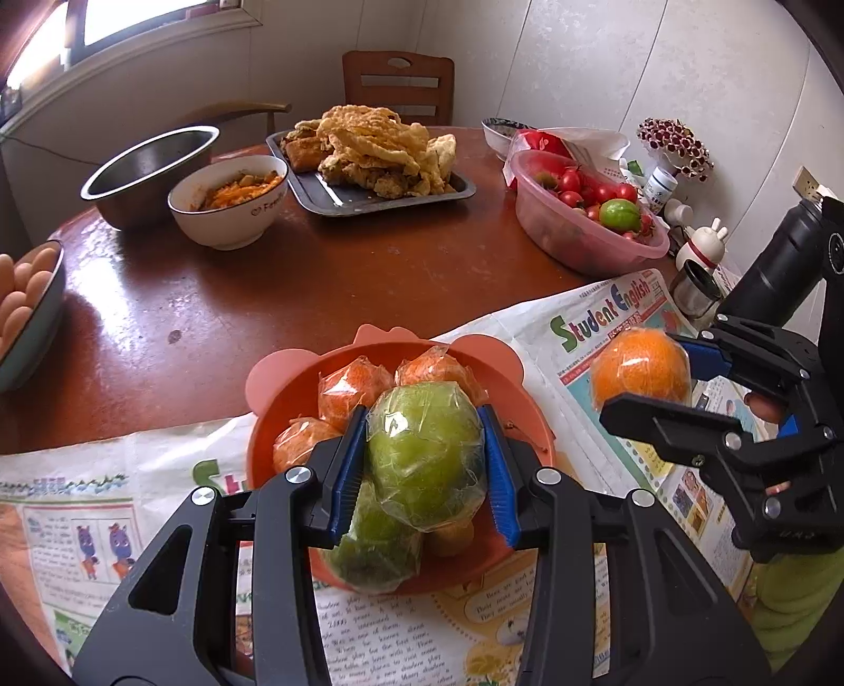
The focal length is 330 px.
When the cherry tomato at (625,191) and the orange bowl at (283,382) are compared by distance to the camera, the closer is the orange bowl.
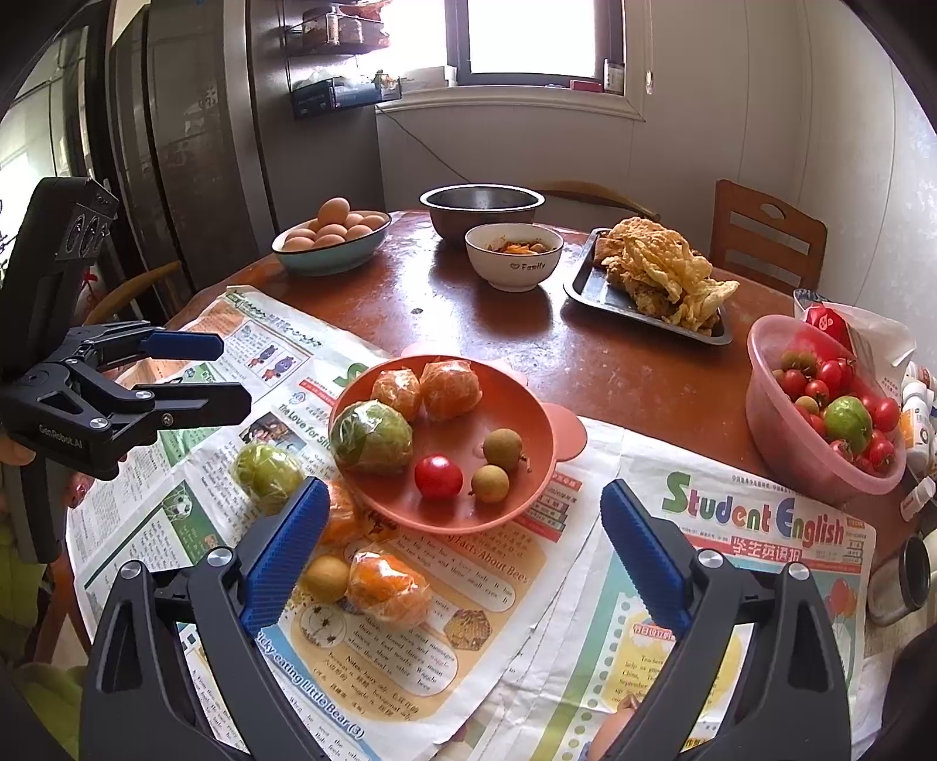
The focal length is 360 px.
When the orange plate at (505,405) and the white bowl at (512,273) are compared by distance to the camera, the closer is the orange plate.
